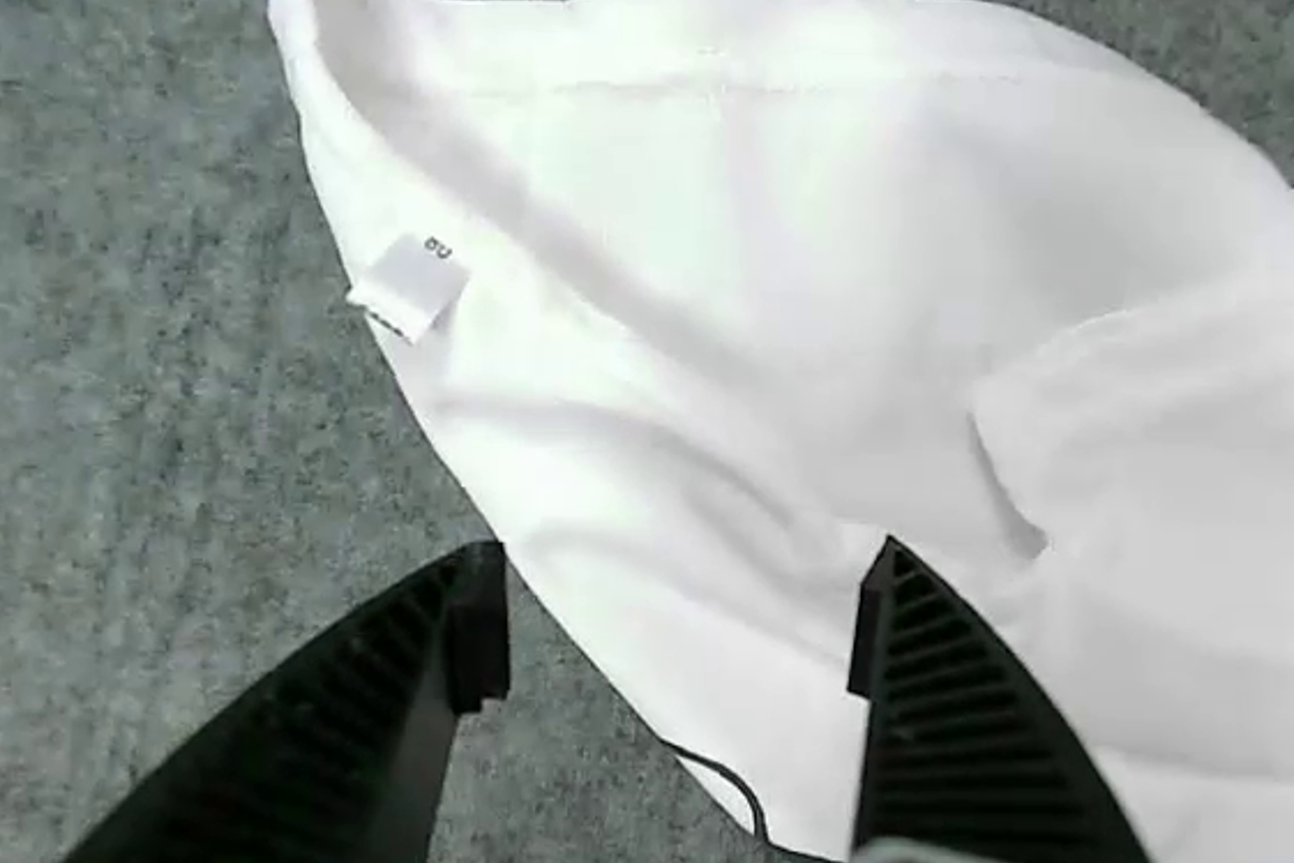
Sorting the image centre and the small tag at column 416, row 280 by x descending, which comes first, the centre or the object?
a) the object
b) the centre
b
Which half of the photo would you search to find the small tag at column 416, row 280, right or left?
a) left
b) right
a
